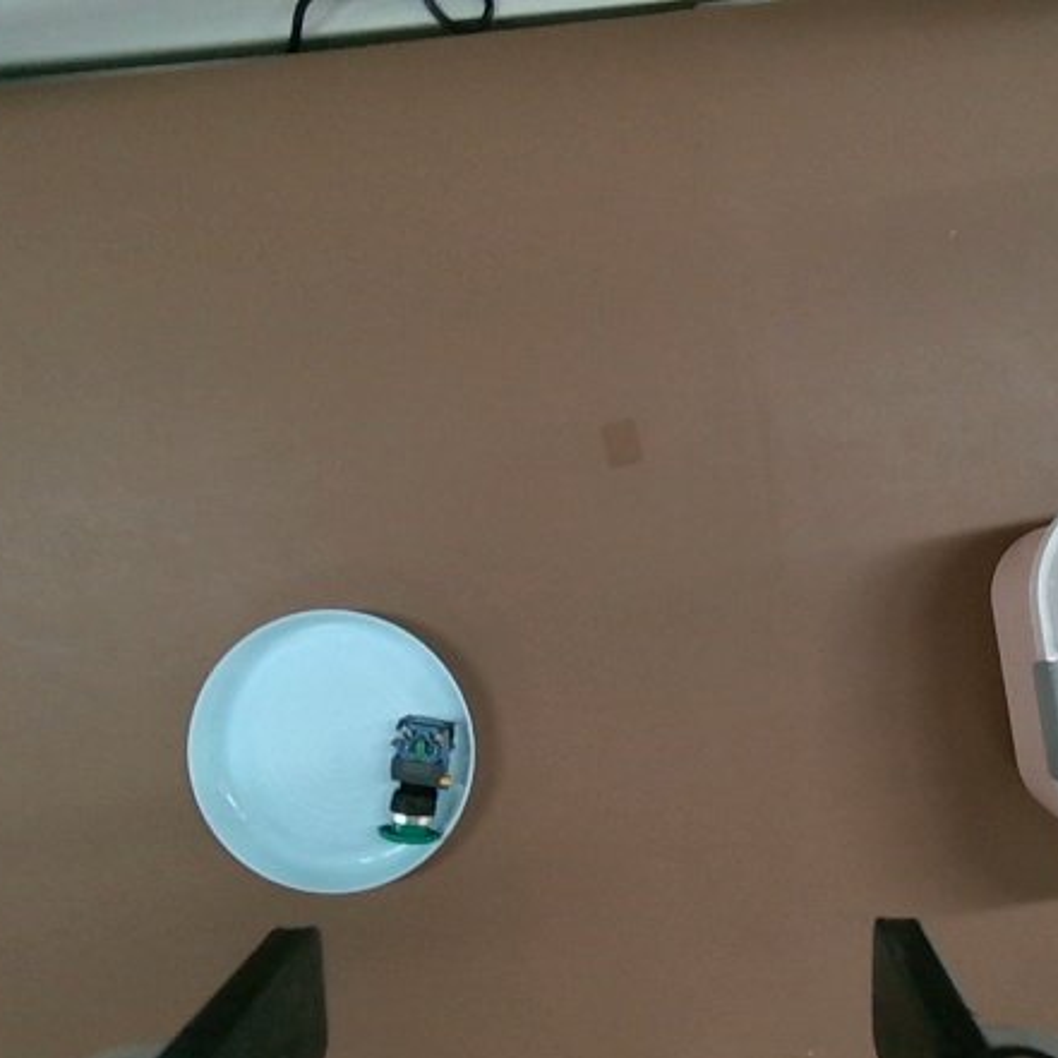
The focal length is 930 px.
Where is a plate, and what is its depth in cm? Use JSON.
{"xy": [296, 718], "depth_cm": 61.4}
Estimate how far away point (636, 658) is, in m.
0.623
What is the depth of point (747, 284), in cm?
62.0
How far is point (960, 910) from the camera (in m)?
0.633
